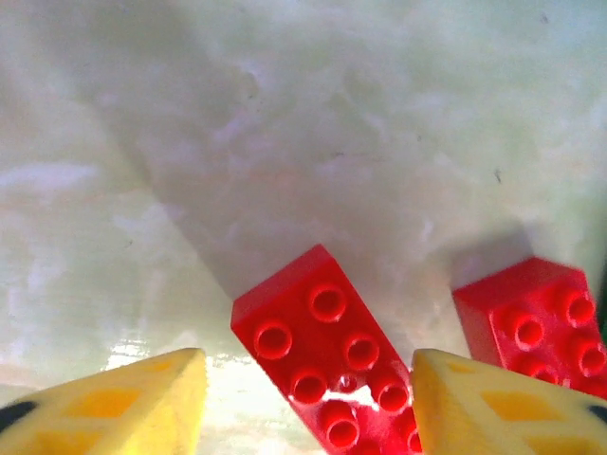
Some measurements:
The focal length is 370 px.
camera-to-surface at (x=127, y=380) distance (metres):
0.07
the red brick at (x=322, y=342) observed depth (metres):
0.10
depth to the surface at (x=275, y=45) (metres):
0.10
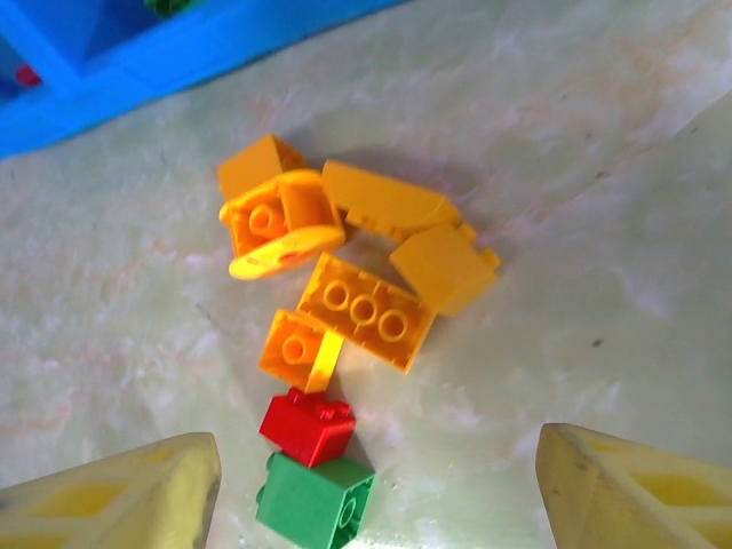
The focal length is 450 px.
camera-to-legos at (x=366, y=308) distance (metres):
0.21
the surface at (x=570, y=531) observed depth (metres):
0.08
depth to the surface at (x=397, y=437) (metres):
0.21
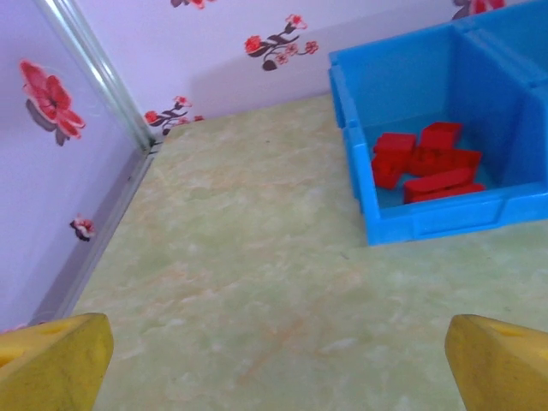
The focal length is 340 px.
camera-to-red legos at (x=424, y=163) distance (metres):
0.36
the surface at (x=100, y=134) observed depth (metres):
0.57
depth to the surface at (x=435, y=14) (metres):
0.49
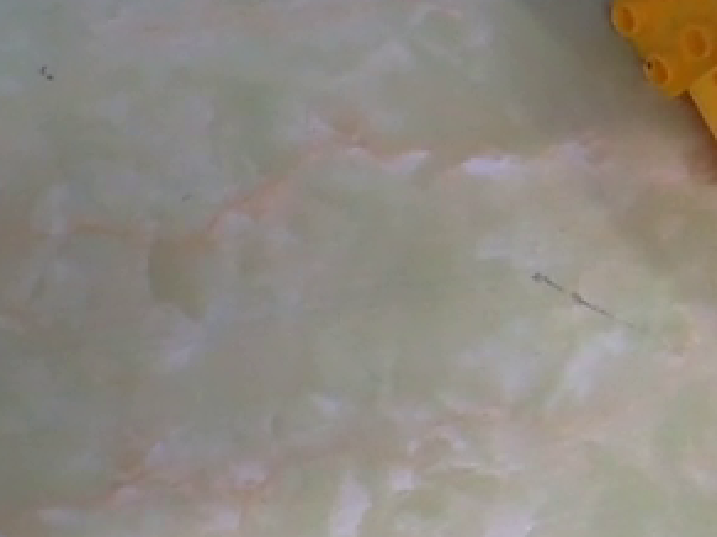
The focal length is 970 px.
camera-to-surface at (x=114, y=193) distance (metres):
0.22
the surface at (x=13, y=45) observed depth (metres):
0.22
depth to the surface at (x=358, y=153) (metres):
0.24
